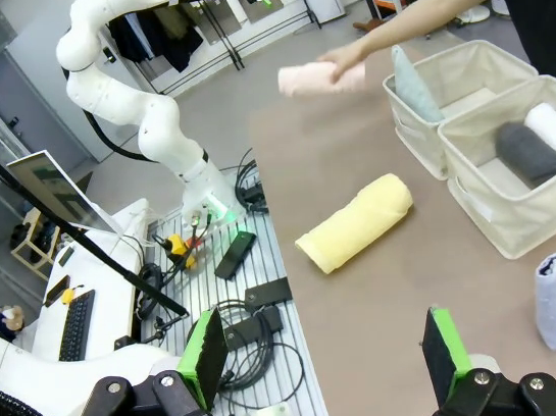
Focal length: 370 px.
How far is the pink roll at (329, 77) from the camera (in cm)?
98.7
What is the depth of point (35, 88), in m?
3.327
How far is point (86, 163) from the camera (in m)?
4.140
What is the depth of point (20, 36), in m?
2.832
